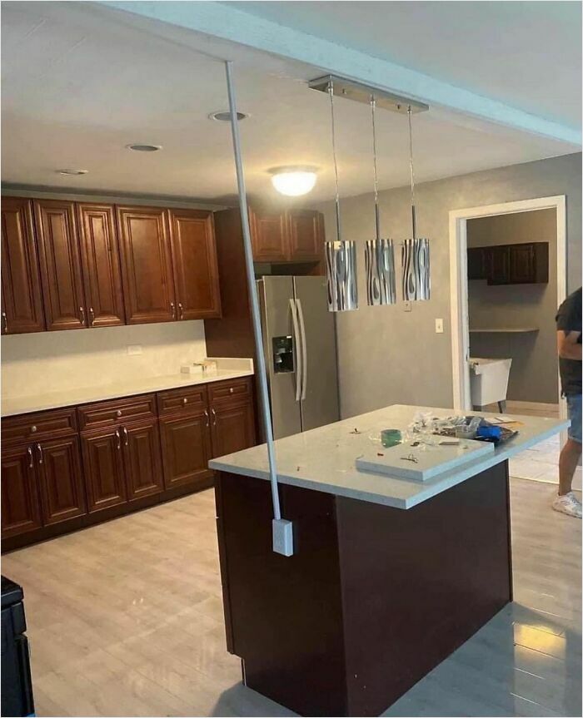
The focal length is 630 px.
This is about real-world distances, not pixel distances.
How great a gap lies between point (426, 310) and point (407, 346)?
0.34m

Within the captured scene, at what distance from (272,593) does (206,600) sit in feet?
3.13

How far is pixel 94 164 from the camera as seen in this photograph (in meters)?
3.67

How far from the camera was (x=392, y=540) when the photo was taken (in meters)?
2.25

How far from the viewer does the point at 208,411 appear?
15.6ft

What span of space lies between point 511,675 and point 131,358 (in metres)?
3.59

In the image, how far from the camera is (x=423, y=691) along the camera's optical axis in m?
2.25

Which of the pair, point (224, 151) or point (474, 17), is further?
point (224, 151)

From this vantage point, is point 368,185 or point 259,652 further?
point 368,185

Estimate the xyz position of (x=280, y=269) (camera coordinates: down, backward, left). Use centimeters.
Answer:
(-80, -556, 10)

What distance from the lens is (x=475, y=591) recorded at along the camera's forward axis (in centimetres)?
263

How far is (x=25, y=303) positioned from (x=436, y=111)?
2736 mm

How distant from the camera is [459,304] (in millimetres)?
4809

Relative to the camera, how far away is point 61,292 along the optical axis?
13.7 feet

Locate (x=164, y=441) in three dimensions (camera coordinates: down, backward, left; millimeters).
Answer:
(592, -4492, 912)

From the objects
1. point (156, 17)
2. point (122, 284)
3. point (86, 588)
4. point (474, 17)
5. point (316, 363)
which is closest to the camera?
point (156, 17)

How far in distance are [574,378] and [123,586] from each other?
9.12ft

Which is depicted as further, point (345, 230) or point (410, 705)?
point (345, 230)

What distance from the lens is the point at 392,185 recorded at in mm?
4953

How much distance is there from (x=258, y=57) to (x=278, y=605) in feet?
6.11

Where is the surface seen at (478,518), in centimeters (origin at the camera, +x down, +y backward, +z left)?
(68, -267, -80)

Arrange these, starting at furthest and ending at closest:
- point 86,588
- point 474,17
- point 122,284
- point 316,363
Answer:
point 316,363 → point 122,284 → point 86,588 → point 474,17

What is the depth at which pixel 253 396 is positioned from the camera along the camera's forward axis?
16.7 feet
